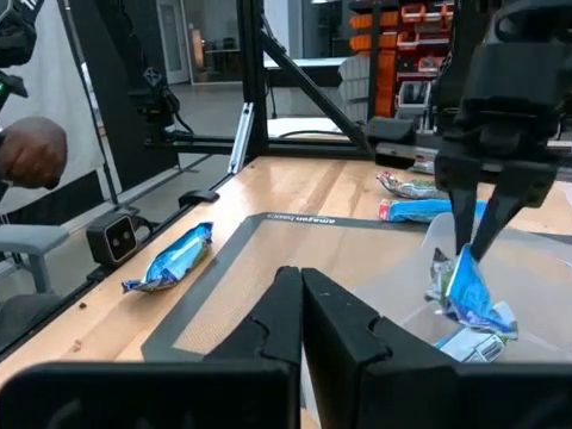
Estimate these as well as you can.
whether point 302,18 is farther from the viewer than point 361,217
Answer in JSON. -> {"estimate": true}
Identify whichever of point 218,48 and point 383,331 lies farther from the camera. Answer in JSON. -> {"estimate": "point 218,48"}
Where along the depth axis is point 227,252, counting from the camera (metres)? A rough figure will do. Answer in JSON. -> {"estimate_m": 0.45}
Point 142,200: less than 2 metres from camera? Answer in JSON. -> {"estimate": false}
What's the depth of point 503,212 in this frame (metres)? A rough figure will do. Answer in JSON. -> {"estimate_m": 0.26}
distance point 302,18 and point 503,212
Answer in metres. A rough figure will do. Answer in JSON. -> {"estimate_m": 5.33}
